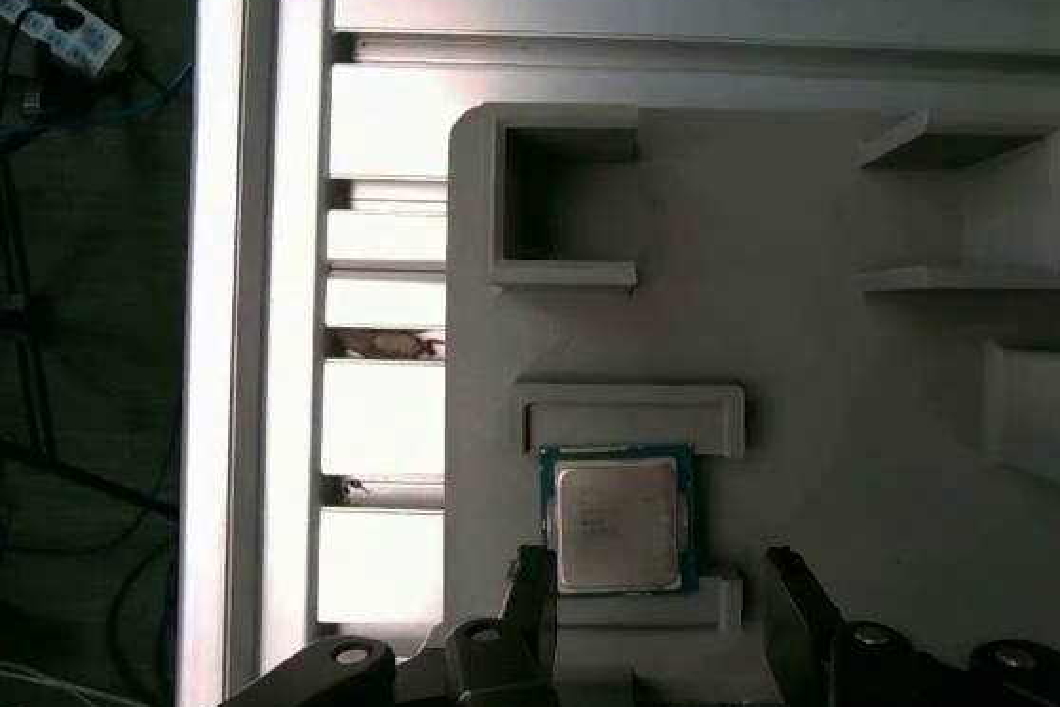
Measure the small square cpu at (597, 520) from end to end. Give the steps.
Real span ≈ 3.7 cm
Edges: (542, 522), (692, 517)
Span in pixels = √((692 − 542)² + (522 − 517)²) = 150 px
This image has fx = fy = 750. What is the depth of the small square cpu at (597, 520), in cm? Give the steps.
Depth = focal length × real span / span in pixels = 750 × 3.7 / 150 = 18.5 cm
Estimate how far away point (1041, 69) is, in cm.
20.6
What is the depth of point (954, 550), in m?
0.197
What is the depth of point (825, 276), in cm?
19.6
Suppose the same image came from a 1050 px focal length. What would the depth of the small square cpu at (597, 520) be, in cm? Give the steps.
Depth = focal length × real span / span in pixels = 1050 × 3.7 / 150 = 25.9 cm
